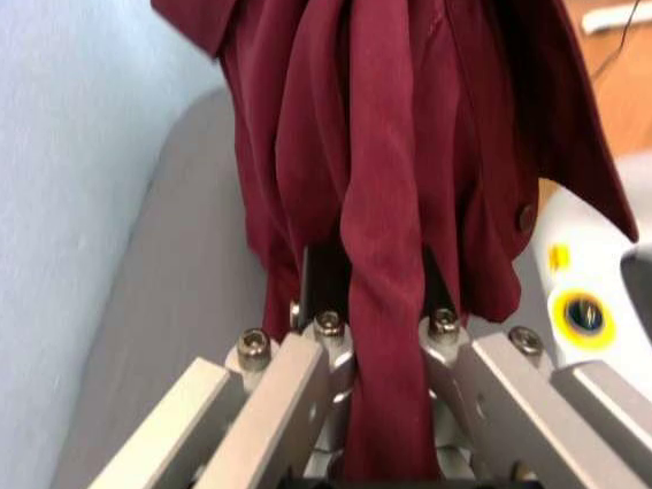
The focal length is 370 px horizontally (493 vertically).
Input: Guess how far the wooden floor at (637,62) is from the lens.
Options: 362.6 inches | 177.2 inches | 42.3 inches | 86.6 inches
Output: 42.3 inches
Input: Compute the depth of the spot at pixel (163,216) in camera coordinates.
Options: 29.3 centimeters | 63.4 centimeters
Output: 63.4 centimeters
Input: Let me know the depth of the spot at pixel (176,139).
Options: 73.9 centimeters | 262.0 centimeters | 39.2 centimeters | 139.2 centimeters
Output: 73.9 centimeters
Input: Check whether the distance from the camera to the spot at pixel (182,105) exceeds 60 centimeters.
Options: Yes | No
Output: Yes
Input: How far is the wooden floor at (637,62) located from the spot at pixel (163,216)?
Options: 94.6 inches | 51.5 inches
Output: 51.5 inches
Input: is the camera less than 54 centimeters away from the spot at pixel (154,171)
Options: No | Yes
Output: No
